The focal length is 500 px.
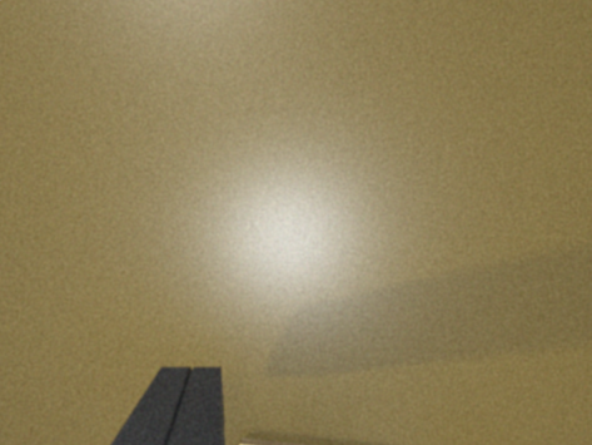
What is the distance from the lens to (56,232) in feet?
0.376

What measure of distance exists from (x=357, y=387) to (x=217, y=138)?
0.230 feet

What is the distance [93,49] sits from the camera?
0.112m

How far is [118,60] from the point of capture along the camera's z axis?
11.3 cm

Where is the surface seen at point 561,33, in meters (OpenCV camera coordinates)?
(0.062, -0.044, 0.121)

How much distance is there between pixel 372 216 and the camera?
0.121m

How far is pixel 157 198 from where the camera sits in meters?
0.116

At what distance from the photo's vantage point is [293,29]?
0.116 metres

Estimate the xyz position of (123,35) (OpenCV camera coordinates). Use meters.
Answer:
(-0.038, -0.041, 0.113)

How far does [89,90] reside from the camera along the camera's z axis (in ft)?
0.370

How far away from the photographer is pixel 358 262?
121mm

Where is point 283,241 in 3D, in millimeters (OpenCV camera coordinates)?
(-3, 5, 119)

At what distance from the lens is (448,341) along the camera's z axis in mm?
125
